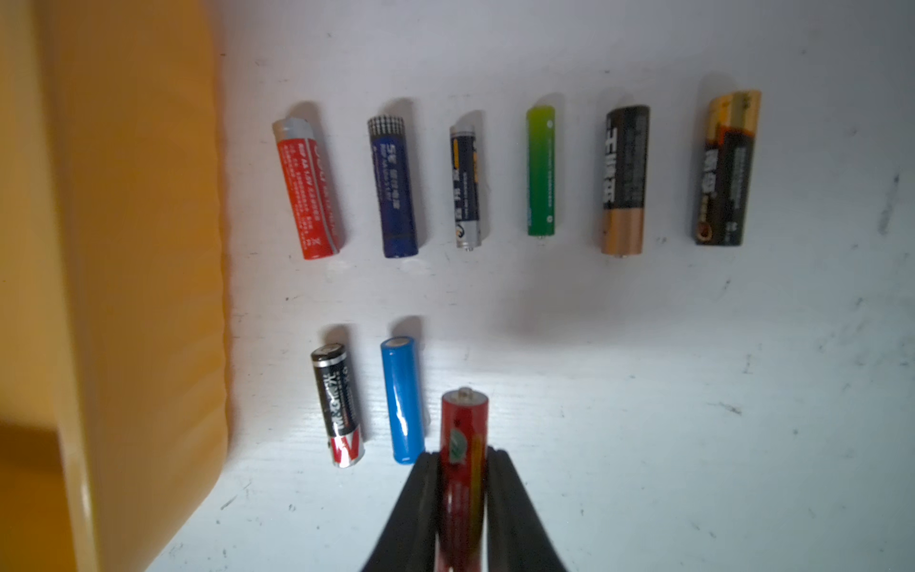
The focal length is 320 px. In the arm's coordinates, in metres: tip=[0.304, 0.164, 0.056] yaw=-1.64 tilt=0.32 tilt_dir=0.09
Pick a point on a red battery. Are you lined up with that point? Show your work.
Red battery: pixel (464, 426)
Where the gripper would land: (458, 467)
Offset right in the picture ≈ 0.002 m
Offset up in the picture ≈ 0.019 m
Picture right, in the arm's axes = (cos(yaw), sin(yaw)) = (cos(-1.64), sin(-1.64)) = (-0.069, -0.998)
Picture up, in the arm's axes = (-sin(yaw), cos(yaw)) = (0.998, -0.069)
Move = offset right * picture right + offset up * picture up = 0.002 * (-0.069, -0.998) + 0.019 * (0.998, -0.069) = (0.019, -0.003) m
Target = tip + move = (0.304, 0.164) + (0.019, -0.003) = (0.323, 0.161) m
Length of the move = sqrt(0.019^2 + (-0.003)^2) = 0.019 m
Lined up (within 0.02 m)? 0.019 < 0.02, so yes
